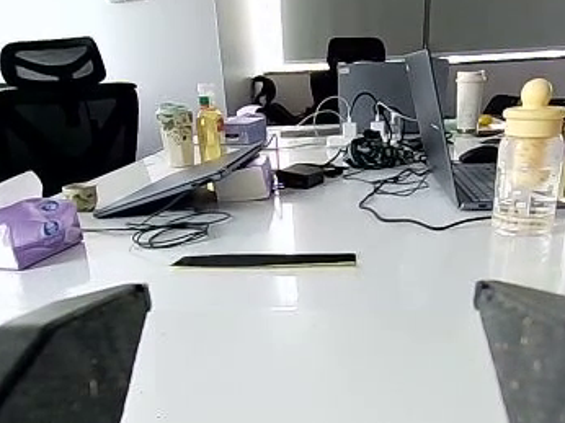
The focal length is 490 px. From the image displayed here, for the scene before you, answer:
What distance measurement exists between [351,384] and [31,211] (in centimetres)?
49.7

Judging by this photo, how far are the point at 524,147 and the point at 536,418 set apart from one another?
0.60m

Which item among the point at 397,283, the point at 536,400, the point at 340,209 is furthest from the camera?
the point at 340,209

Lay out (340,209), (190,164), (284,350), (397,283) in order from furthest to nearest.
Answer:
(190,164), (340,209), (397,283), (284,350)

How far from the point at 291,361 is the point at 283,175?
61.5 cm

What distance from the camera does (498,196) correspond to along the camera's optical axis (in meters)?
0.63

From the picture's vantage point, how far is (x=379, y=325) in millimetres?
416

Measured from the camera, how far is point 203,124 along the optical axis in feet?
3.87

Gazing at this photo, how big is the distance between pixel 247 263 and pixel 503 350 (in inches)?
20.18

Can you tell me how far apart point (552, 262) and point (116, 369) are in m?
0.55

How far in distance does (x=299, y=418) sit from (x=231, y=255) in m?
0.32

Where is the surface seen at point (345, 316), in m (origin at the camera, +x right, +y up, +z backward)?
(0.057, -0.096, -0.442)

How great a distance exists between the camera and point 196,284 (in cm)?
54.0

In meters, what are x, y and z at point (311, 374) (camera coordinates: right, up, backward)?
(0.021, -0.120, -0.354)

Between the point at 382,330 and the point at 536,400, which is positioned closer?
the point at 536,400

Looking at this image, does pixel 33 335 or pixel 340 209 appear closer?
pixel 33 335

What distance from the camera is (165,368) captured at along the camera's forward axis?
1.252ft

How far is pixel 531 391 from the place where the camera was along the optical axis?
0.07 m

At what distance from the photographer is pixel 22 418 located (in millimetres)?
63

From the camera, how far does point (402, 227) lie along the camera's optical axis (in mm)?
680

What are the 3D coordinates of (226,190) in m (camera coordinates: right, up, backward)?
(-0.096, 0.035, -0.877)

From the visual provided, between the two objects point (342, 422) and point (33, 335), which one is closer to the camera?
point (33, 335)

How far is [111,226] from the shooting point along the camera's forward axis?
2.574 feet
